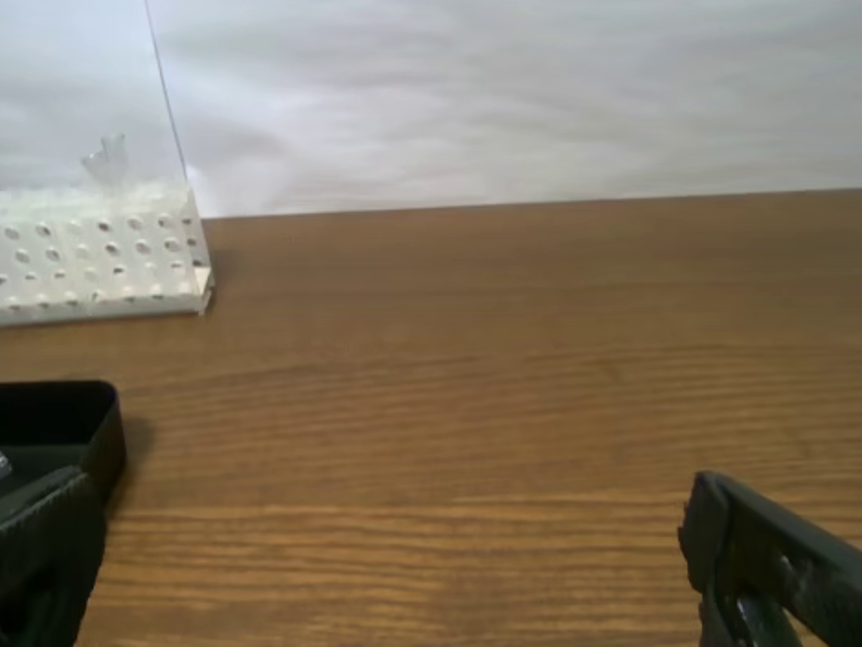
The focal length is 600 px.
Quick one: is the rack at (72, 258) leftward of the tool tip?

Yep.

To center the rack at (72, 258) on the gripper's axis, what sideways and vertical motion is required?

It's 246mm to the left and 98mm down in the gripper's frame.

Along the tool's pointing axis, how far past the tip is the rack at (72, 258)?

It's 341mm.

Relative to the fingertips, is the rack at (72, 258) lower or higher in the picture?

The rack at (72, 258) is higher in the picture.

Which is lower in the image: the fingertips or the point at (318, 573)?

In the image, the point at (318, 573) appears lower than the fingertips.

